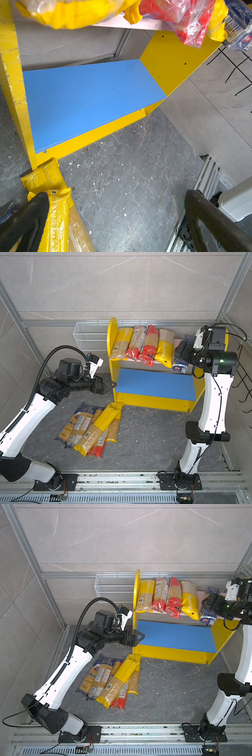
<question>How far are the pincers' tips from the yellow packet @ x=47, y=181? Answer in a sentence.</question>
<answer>The distance from the fingertips to the yellow packet @ x=47, y=181 is 0.339 metres.</answer>
